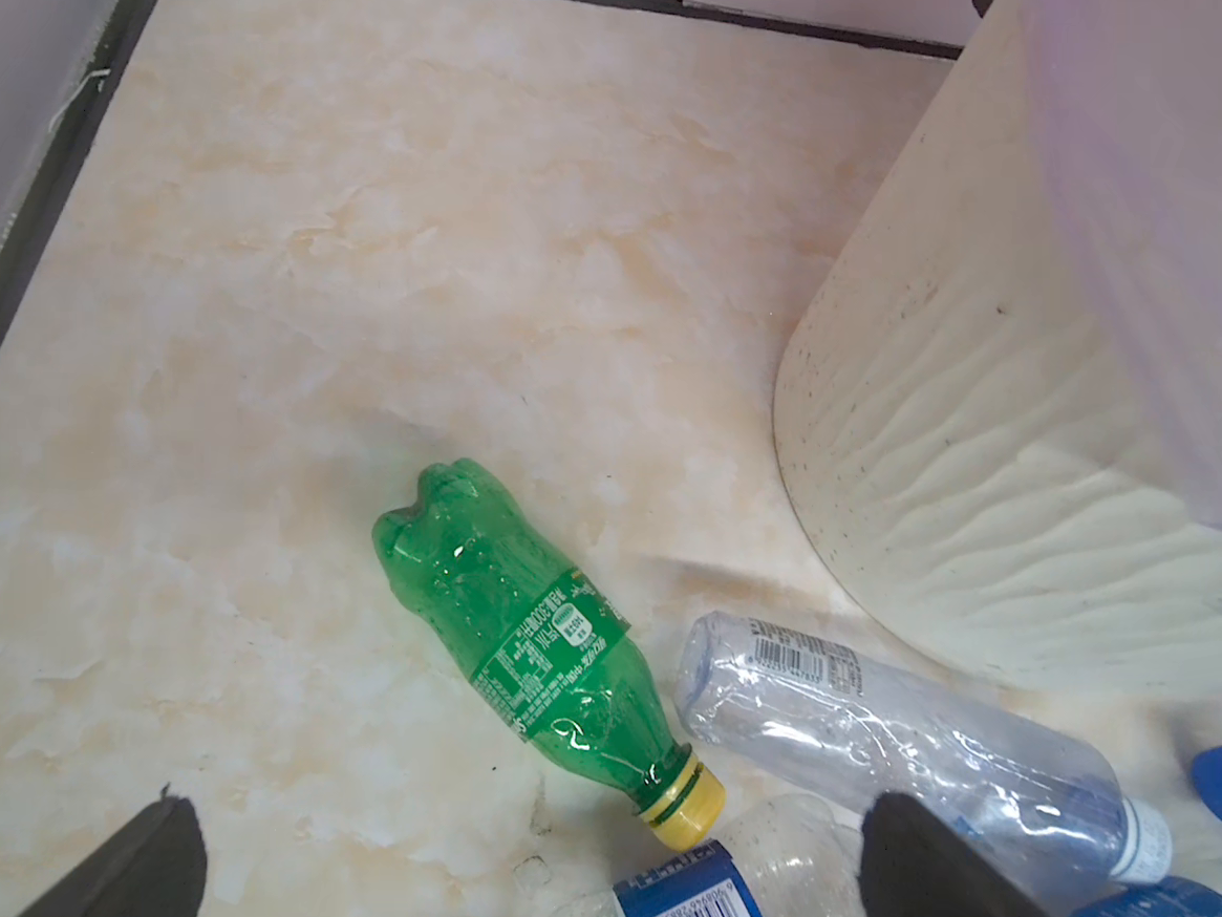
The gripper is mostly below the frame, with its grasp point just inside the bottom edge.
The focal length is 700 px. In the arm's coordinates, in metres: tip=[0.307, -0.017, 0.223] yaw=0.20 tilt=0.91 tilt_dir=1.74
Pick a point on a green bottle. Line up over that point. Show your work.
Green bottle: pixel (541, 647)
Going straight down, the gripper lands at: (495, 817)
Gap right in the image ≈ 0.015 m
Gap up in the image ≈ 0.053 m
Image right, in the arm's axes = (cos(yaw), sin(yaw)) = (cos(0.20), sin(0.20)) = (0.980, 0.199)
Image up, in the arm's axes = (-sin(yaw), cos(yaw)) = (-0.199, 0.980)
Move = gap right * image right + gap up * image up = 0.015 * (0.980, 0.199) + 0.053 * (-0.199, 0.980) = (0.004, 0.055) m
Target = tip + move = (0.307, -0.017) + (0.004, 0.055) = (0.311, 0.038) m
Distance to move = sqrt(0.004^2 + 0.055^2) = 0.055 m
Already lined up (within 0.02 m)? 0.055 >= 0.02, so no
